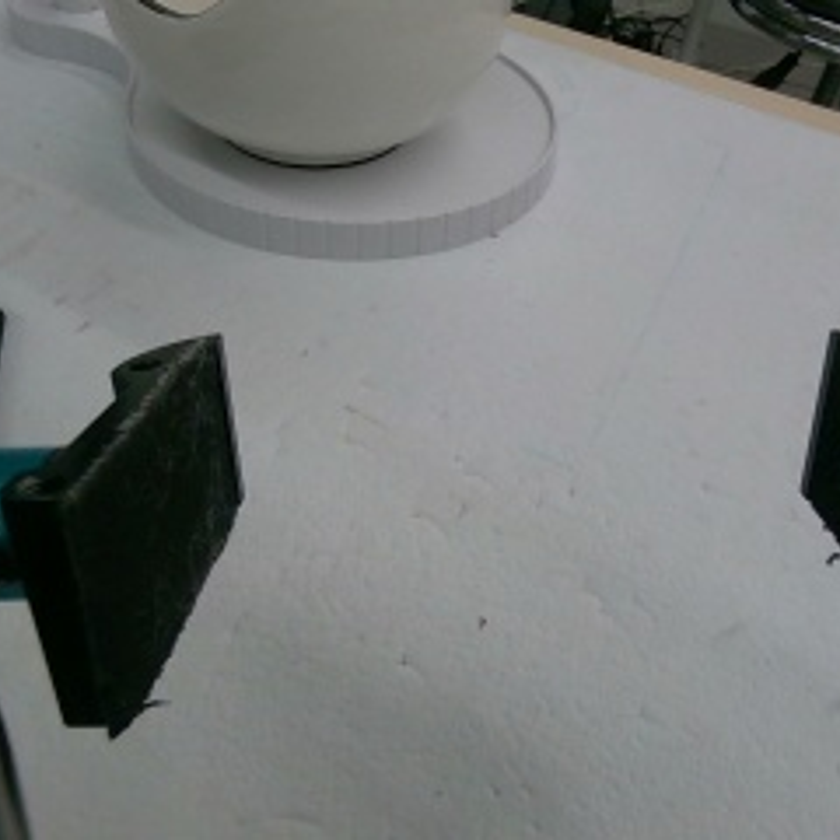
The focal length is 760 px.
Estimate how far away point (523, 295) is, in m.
0.251
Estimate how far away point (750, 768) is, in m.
0.156
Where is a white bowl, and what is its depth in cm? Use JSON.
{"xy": [320, 78], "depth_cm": 21.9}
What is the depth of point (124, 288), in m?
0.235
